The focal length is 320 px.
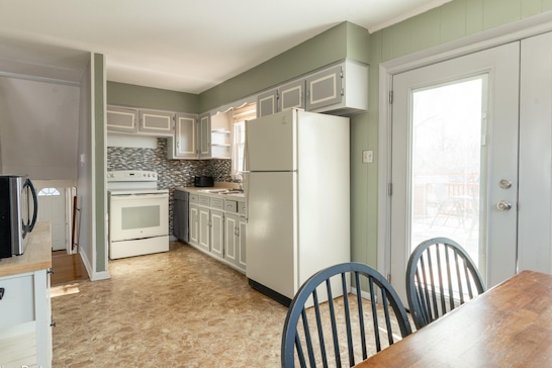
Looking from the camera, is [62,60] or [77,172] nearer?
[62,60]

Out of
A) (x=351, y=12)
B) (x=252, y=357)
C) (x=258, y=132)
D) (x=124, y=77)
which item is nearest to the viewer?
(x=252, y=357)

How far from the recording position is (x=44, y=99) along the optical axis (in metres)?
4.00

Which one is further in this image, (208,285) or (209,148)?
(209,148)

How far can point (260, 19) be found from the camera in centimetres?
258

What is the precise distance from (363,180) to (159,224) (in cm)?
290

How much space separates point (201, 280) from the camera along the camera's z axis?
3337 mm

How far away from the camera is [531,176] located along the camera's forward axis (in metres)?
1.98

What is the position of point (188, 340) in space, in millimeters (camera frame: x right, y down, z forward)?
(-603, 1070, 2186)

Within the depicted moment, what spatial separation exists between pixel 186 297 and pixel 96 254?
1193mm

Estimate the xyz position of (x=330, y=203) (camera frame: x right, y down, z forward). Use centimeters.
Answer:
(47, 17, 279)

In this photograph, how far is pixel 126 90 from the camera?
4.37m

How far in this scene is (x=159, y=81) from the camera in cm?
432

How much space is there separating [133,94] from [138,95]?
6cm

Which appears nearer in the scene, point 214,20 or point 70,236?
point 214,20

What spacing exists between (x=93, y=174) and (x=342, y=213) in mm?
2570

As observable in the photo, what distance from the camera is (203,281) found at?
3.31 metres

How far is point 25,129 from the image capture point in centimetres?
404

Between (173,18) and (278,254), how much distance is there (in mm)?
2163

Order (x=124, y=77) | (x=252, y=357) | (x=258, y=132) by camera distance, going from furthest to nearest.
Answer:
(x=124, y=77) → (x=258, y=132) → (x=252, y=357)

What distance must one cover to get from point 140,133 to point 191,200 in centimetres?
122

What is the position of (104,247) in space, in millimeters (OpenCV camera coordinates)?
(-1836, 674, 3347)

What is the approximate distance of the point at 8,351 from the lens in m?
1.22
